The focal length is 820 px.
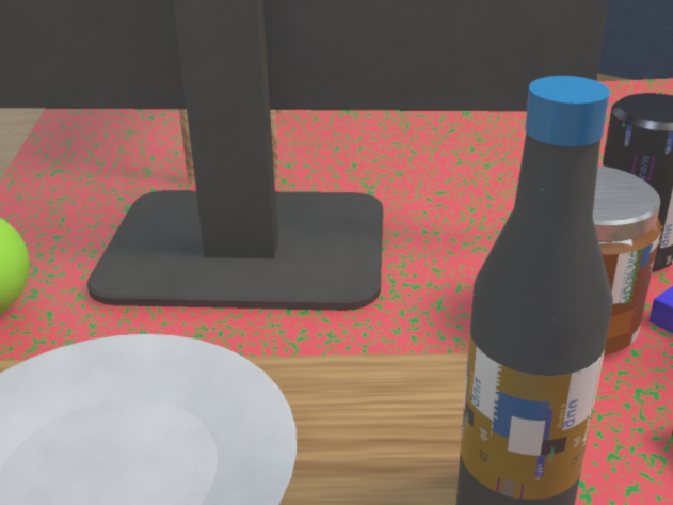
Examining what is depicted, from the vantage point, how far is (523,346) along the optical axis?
343 millimetres

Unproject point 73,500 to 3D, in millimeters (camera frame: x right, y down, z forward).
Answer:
(-141, 132, 438)

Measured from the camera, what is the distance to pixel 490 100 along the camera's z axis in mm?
583

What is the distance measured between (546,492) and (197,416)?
0.211m

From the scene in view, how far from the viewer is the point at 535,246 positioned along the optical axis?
0.331 meters

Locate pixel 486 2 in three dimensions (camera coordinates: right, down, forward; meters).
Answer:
(0.101, -0.167, 0.548)

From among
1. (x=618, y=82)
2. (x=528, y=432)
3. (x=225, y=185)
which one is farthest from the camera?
(x=618, y=82)

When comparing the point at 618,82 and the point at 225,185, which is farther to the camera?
the point at 618,82

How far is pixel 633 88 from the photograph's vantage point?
962mm

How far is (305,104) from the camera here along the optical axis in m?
0.593

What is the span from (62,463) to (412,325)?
245 millimetres

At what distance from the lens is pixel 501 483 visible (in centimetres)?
38.6

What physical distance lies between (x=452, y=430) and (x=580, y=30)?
0.281 meters

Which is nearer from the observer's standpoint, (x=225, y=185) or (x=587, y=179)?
(x=587, y=179)

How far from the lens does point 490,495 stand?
39.5 cm

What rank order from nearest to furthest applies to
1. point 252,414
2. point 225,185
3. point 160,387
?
point 252,414
point 160,387
point 225,185

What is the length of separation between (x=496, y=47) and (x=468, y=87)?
33 mm

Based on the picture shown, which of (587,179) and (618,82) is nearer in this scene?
(587,179)

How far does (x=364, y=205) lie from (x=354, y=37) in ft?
0.577

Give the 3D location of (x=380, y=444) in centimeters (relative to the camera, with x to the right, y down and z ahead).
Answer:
(2.5, 11.1, 47.5)

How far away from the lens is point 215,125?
0.578m

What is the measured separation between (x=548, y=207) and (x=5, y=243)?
39.2 cm

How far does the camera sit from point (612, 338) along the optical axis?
526mm
